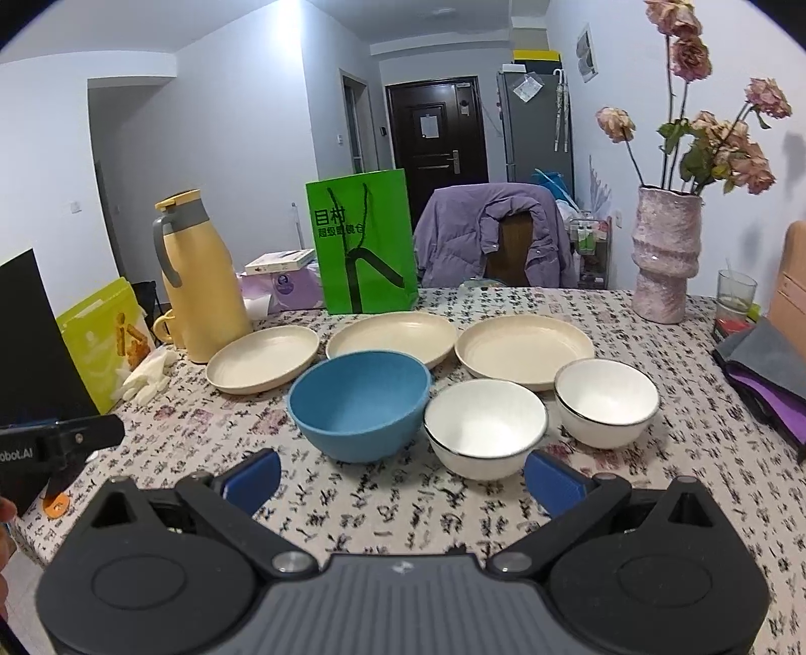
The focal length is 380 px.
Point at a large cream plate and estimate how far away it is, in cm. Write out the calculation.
Position in the image: (421, 335)
Opposite edges: (338, 331), (455, 342)
Size in pixels = √((455 − 338)² + (342 − 331)²) = 118 px
Actual size ≈ 19.1 cm
Distance from the camera = focal length × actual size / size in pixels = 380 × 19.1 / 118 = 61.5 cm
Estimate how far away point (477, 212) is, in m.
1.213
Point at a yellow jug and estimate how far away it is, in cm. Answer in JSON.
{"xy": [194, 258], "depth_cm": 54.3}
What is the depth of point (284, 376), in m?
0.509
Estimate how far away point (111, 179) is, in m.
2.861
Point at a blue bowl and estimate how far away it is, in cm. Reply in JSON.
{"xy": [359, 405], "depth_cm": 43.3}
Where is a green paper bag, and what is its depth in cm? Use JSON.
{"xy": [359, 214], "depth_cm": 63.2}
